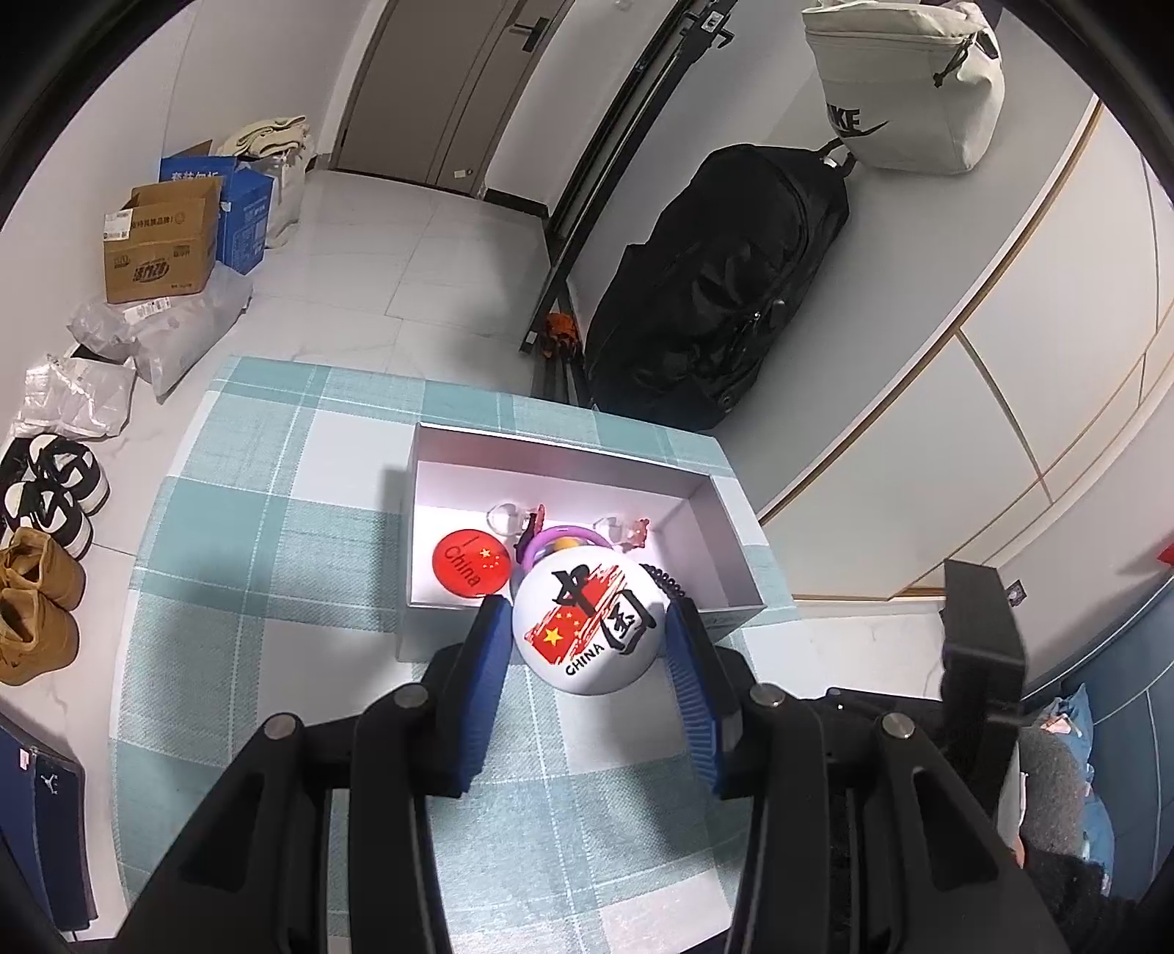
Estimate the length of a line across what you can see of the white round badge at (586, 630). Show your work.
Actual size ~ 4.1 cm
Opposite edges: (577, 693), (599, 546)
Size in the image = sqrt((599 - 577)**2 + (693 - 546)**2) = 149 px
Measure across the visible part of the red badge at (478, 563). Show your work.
Actual size ~ 4.2 cm
Opposite edges: (432, 563), (510, 563)
Size in the image = 510 - 432 = 78 px
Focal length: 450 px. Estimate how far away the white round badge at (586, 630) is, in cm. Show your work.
Distance = focal length * actual size / size in the image = 450 * 4.1 / 149 = 12.4 cm
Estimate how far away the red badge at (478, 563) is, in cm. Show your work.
Distance = focal length * actual size / size in the image = 450 * 4.2 / 78 = 24.2 cm
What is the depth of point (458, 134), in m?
1.643
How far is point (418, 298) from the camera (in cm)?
114.6
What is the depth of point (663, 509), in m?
0.300
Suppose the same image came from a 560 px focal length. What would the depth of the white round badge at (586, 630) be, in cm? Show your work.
Distance = focal length * actual size / size in the image = 560 * 4.1 / 149 = 15.4 cm
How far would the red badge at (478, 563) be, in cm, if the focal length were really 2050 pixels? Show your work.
Distance = focal length * actual size / size in the image = 2050 * 4.2 / 78 = 110.4 cm
